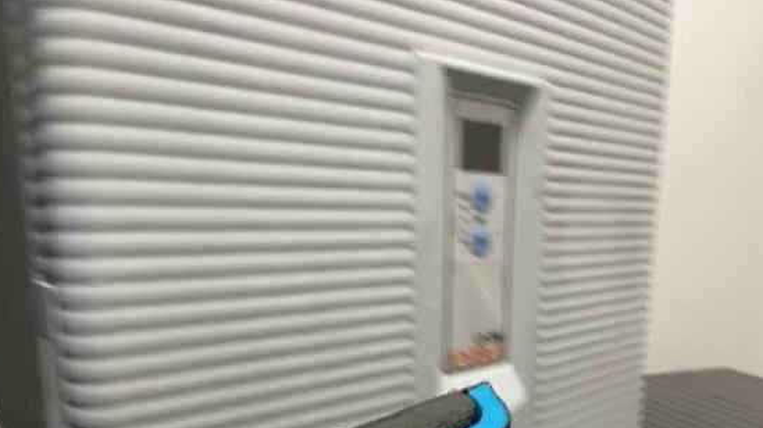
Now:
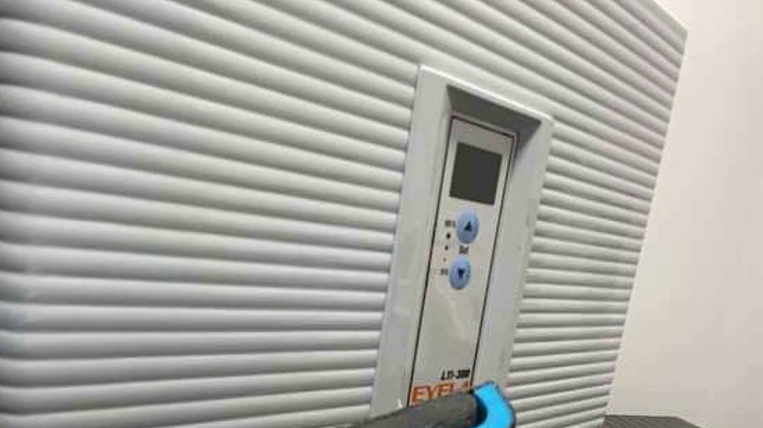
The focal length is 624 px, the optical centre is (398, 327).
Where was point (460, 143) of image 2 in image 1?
[463, 119]
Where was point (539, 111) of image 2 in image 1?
[535, 78]
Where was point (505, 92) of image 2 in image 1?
[498, 65]
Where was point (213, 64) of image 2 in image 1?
[227, 79]
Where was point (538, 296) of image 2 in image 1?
[559, 256]
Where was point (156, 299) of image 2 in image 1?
[206, 296]
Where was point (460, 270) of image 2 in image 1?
[480, 239]
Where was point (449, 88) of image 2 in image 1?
[446, 69]
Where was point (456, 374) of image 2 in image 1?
[490, 339]
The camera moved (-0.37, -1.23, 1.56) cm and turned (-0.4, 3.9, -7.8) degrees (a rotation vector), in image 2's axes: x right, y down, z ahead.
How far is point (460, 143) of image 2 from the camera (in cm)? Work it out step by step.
Match in image 1: (463, 119)
Lens distortion: small
Corrected for the turn = (463, 119) rotated by (0.4, -3.9, 7.8) degrees = (448, 123)
Shift in y = 123 - 143 = -20 px
Pixels from centre = 123 - 327 = -204 px
Depth = (focal length · move down - pixels from centre · move ahead) / shift = (624 · (-1.23) - (-204) · 1.56) / (-20) = (-767.52 - (-318.24)) / (-20) = -449.28 / (-20) = 22.5 cm
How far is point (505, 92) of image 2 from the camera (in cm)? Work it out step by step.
Match in image 1: (498, 65)
Lens distortion: small
Corrected for the turn = (498, 65) rotated by (0.4, -3.9, 7.8) degrees = (490, 76)
Shift in y = 76 - 92 = -16 px
Pixels from centre = 76 - 327 = -251 px
Depth = (focal length · move down - pixels from centre · move ahead) / shift = (624 · (-1.23) - (-251) · 1.56) / (-16) = (-767.52 - (-391.56)) / (-16) = -375.96 / (-16) = 23.5 cm
